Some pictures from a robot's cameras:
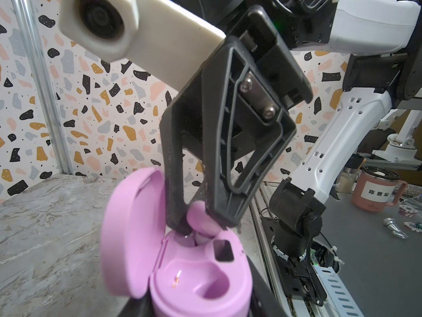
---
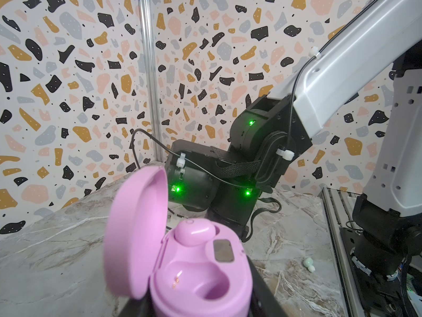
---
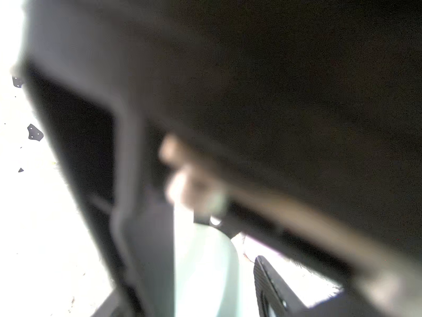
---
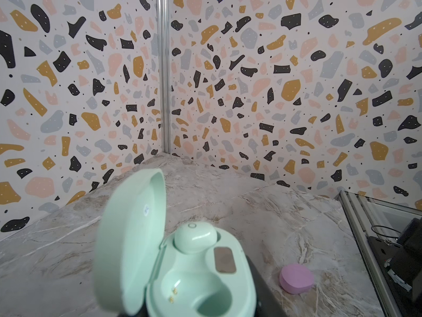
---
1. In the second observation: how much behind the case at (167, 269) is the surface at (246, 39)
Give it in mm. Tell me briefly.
Just about 574mm.
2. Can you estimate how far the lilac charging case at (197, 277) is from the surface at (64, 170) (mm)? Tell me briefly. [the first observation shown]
About 849mm apart.
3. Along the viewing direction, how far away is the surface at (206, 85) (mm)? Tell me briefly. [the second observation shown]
The depth is 733mm.
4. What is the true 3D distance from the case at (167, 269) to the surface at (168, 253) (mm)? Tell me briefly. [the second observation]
roughly 7mm
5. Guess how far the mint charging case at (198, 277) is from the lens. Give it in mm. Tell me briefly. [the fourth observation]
I'd say 67mm.
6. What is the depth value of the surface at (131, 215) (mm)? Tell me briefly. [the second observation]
Looks like 59mm.
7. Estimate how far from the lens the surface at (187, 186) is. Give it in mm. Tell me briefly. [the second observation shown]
About 191mm from the camera.
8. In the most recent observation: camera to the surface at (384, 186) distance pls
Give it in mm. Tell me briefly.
608mm, roughly.
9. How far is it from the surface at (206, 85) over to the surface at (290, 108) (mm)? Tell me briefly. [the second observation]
About 605mm, straight-line.
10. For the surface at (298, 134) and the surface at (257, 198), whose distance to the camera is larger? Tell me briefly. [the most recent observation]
The surface at (298, 134), it's more distant.
